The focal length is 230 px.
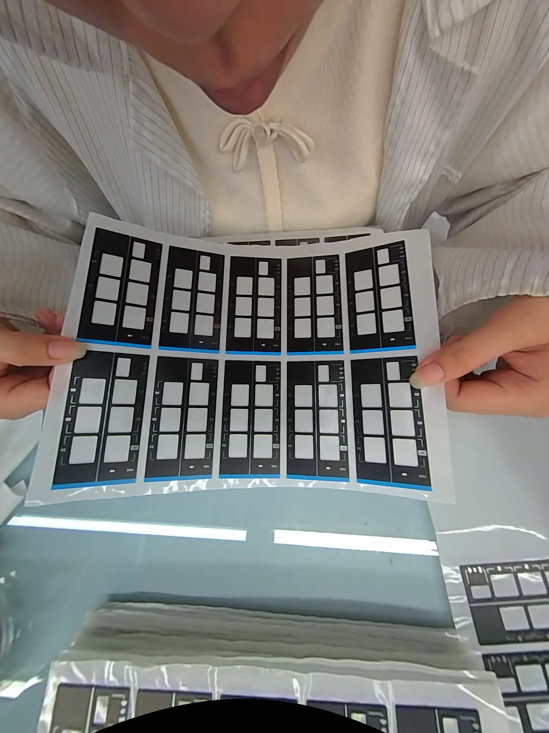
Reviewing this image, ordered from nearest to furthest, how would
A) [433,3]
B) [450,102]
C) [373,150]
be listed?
[433,3] < [450,102] < [373,150]

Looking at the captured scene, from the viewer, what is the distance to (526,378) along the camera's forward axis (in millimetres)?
133

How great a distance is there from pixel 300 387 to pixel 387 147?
0.672ft

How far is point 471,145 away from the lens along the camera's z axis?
204 millimetres

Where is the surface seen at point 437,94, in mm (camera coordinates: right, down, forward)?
(109, -182, 156)

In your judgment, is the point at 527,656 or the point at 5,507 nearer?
the point at 527,656

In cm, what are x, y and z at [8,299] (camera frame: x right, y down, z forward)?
(-21.6, -5.4, 18.9)

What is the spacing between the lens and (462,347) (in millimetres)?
144

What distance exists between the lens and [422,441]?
15.8cm

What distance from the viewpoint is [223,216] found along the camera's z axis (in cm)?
24.1

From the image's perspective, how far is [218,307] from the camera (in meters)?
0.198

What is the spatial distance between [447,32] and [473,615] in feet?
1.211

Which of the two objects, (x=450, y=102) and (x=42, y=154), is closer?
(x=450, y=102)

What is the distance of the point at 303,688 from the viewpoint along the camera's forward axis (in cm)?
13.7

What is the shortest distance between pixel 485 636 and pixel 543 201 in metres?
0.315

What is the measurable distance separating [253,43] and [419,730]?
12.55 inches

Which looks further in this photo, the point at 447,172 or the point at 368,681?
the point at 447,172

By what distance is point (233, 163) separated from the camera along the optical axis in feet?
0.661

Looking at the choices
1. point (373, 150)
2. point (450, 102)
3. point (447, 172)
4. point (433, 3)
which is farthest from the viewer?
point (447, 172)

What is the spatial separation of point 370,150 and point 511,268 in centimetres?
14.1

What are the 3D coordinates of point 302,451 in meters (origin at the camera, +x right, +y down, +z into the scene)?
(0.022, 0.065, 0.179)

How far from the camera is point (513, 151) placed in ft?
0.639

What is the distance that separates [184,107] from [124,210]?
4.57 inches
